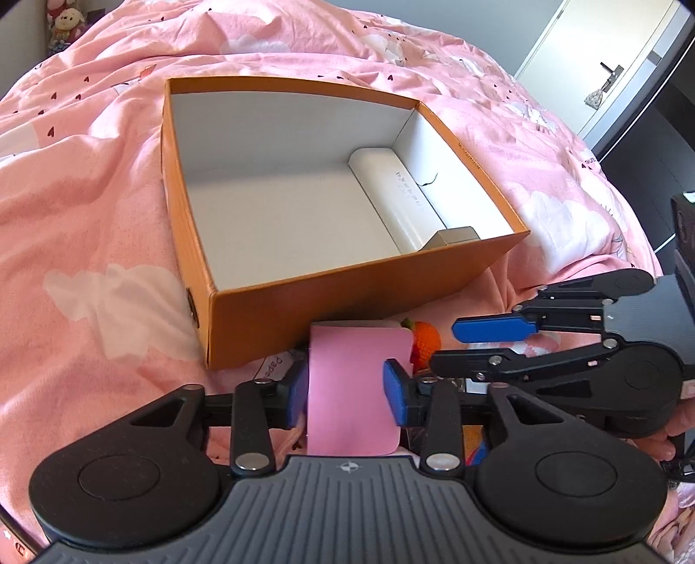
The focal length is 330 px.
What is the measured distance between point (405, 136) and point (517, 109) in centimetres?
72.9

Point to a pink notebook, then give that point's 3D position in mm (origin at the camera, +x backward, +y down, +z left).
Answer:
(352,390), at (-204, 66, -3)

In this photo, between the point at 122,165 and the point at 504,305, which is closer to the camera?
the point at 122,165

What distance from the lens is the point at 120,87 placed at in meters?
0.309

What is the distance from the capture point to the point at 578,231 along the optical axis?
33.1 cm

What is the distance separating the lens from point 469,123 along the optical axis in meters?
0.407

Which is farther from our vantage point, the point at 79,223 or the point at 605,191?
the point at 605,191

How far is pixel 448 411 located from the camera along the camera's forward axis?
8.2 centimetres

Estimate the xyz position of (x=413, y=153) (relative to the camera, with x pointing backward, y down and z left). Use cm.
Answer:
(-38.0, -17.3, -8.3)

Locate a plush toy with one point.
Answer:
[65, 26]

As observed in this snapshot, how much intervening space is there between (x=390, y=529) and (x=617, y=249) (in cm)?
49.2

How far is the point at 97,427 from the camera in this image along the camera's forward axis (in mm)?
126

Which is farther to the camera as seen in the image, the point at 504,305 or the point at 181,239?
the point at 504,305

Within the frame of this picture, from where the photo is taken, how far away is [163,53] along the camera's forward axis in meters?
0.388

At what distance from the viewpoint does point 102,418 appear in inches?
5.20

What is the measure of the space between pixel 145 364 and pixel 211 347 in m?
0.062

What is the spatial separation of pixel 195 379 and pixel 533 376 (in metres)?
0.210

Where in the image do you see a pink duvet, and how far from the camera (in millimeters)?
[87, 216], 220 millimeters

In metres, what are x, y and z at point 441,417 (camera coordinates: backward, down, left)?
(-0.079, 0.034, -0.025)

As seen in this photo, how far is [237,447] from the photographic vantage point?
6.1cm

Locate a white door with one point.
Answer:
(602, 74)
